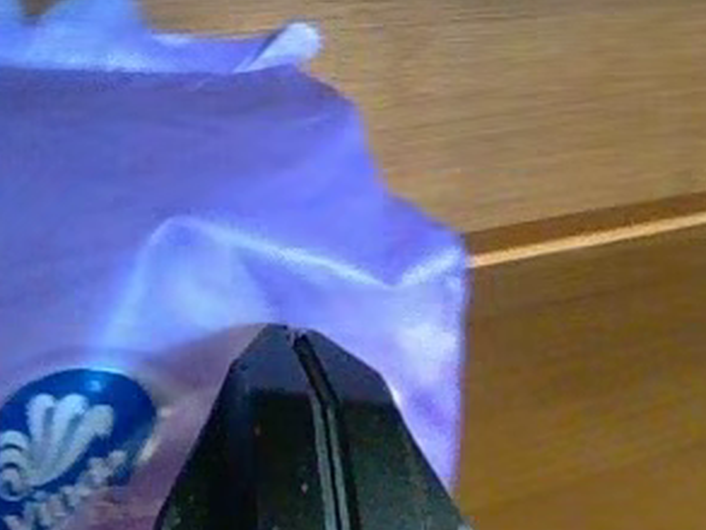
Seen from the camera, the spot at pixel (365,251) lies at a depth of 13.0 centimetres.
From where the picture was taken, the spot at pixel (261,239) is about 10.0 centimetres away.
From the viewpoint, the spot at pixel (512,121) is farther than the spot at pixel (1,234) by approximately 18.4 centimetres.
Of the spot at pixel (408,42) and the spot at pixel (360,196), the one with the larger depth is the spot at pixel (408,42).
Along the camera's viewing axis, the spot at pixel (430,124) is 26.3 centimetres out.
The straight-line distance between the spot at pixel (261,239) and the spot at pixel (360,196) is 3.6 centimetres.
